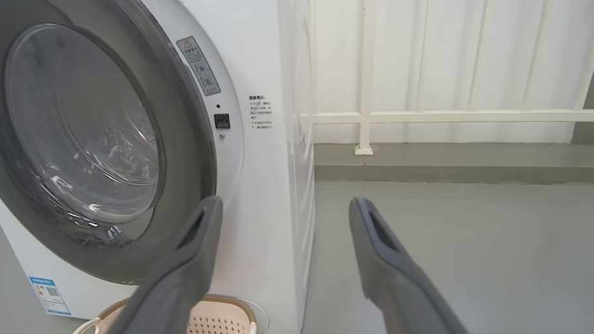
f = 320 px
camera to the white railing at 479,114 longer than camera to the surface at 255,52?
Yes
what is distance of the surface at 201,323 to the camera
Reply in plain English.
The surface at 201,323 is at a depth of 61.4 cm.
So how much further back is the surface at 524,274 than the surface at 264,243, then? Reply in plain English.
From the viewpoint, the surface at 524,274 is farther than the surface at 264,243 by approximately 29.7 cm.
The surface at 579,269 is less than 46 cm from camera, true?
No
From this vantage point, how far off is the surface at 435,27? Reply in plain English.
The range from the camera to the surface at 435,27 is 132.7 cm.
